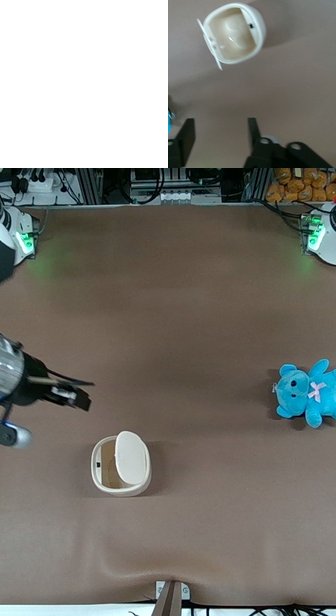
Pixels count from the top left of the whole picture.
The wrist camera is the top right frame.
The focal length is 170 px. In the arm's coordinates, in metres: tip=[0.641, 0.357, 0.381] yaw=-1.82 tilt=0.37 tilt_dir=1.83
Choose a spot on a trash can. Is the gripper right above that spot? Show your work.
Trash can: pixel (259, 29)
Going straight down, the gripper lands at: (271, 43)
Gap right in the image: about -0.011 m
Gap up in the image: about 0.054 m
Image right, in the arm's axes = (cos(yaw), sin(yaw)) = (cos(-1.82), sin(-1.82)) = (-0.247, -0.969)
Image up, in the arm's axes = (-sin(yaw), cos(yaw)) = (0.969, -0.247)
Move = gap right * image right + gap up * image up = -0.011 * (-0.247, -0.969) + 0.054 * (0.969, -0.247) = (0.055, -0.003) m
Goal = tip + move = (0.641, 0.357) + (0.055, -0.003) = (0.696, 0.354) m
Distance to move = sqrt(0.055^2 + (-0.003)^2) = 0.055 m
Lined up (within 0.02 m)? 0.055 >= 0.02, so no
